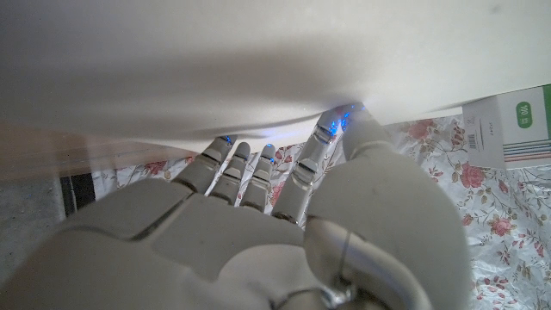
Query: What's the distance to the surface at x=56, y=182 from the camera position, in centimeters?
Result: ~49.1 centimeters.
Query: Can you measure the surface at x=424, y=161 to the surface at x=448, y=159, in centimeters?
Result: ~7.9 centimeters.
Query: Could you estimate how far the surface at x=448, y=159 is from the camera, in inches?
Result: ~23.3 inches.
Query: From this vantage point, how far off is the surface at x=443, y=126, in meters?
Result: ~0.614 meters.
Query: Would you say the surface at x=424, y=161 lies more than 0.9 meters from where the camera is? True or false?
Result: False.
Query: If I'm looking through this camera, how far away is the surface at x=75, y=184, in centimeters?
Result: ~49.3 centimeters.
